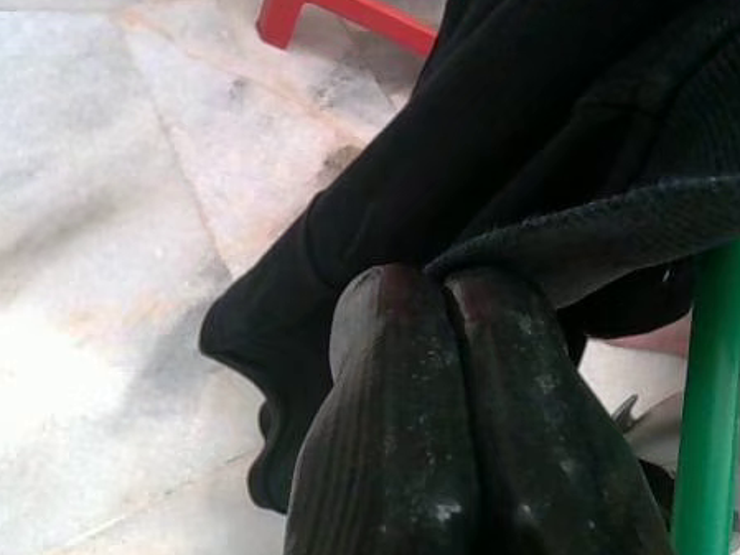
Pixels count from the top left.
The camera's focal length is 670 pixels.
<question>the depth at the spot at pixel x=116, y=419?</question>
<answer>~65.5 cm.</answer>
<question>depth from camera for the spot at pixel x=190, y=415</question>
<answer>~67.9 cm.</answer>
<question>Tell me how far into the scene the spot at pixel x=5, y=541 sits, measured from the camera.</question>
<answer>~60.2 cm.</answer>
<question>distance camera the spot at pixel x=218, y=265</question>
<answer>~74.1 cm.</answer>
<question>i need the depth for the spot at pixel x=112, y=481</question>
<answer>~64.1 cm.</answer>
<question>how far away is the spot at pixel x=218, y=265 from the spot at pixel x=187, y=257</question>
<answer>~3.4 cm.</answer>
